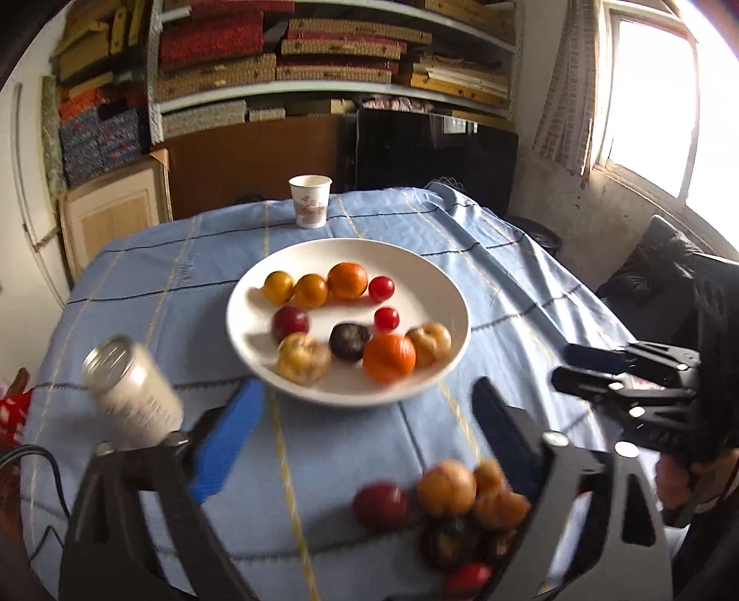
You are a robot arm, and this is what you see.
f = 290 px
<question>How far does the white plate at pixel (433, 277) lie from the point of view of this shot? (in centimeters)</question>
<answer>The distance between the lens and the white plate at pixel (433, 277) is 35.5 cm.</answer>
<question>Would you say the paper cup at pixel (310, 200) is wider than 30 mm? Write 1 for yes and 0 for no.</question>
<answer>1</answer>
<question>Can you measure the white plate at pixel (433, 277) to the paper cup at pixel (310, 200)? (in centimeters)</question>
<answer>The actual distance between the white plate at pixel (433, 277) and the paper cup at pixel (310, 200) is close to 25.3 cm.</answer>
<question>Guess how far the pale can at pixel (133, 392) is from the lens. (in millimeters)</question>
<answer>The range from the camera to the pale can at pixel (133, 392) is 145 mm.</answer>
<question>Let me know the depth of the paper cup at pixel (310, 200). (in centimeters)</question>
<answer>The estimated depth of the paper cup at pixel (310, 200) from the camera is 45.8 cm.</answer>
